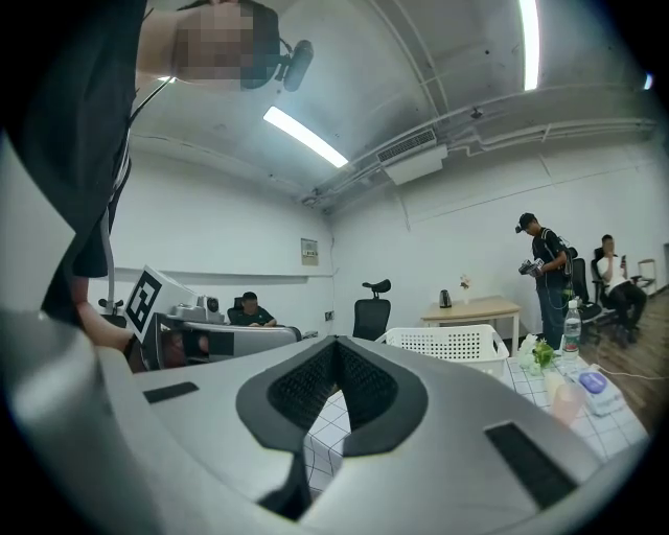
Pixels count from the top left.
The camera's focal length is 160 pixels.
### What's the depth of the spot at column 212, row 150 in this frame? A rough figure will do.
1.6 m

### What's the depth of the spot at column 279, row 317 in this frame? A rough figure will do.
2.7 m

### What's the depth of the spot at column 217, row 170 in this frame? A rough figure will do.
2.1 m

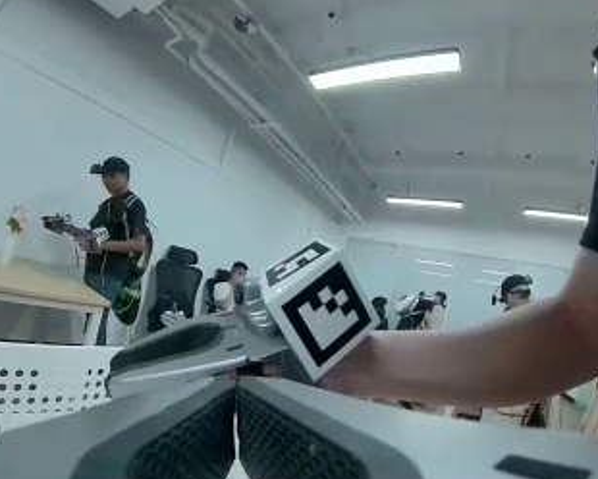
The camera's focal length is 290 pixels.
### What's the depth of the spot at column 375, row 149 in this frame? A rough figure will do.
4.8 m

### What's the depth of the spot at column 20, row 298 in this frame? A rough figure will do.
0.9 m

### What's the depth of the spot at column 500, row 178 in this frame? A rough figure will do.
4.4 m

